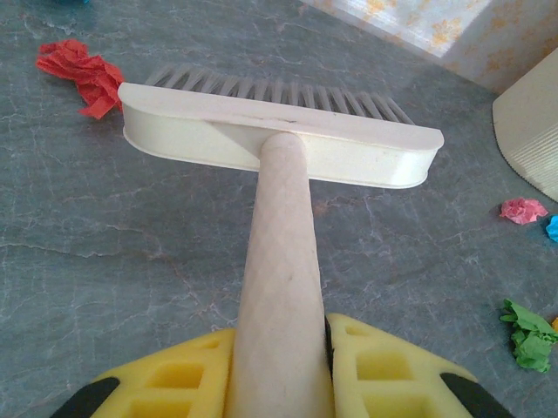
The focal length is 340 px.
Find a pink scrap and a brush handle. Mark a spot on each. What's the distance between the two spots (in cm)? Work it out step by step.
Pink scrap: pixel (521, 211), depth ≈ 46.1 cm
Brush handle: pixel (280, 374), depth ≈ 6.8 cm
Difference across the image ≈ 33.5 cm
Depth difference = 46.1 − 6.8 = 39.3 cm
Total distance = √(difference across the image² + depth difference²) = √(33.5² + 39.3²) = 51.6 cm
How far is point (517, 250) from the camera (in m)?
0.45
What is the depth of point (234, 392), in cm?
7.0
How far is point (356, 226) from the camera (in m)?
0.34
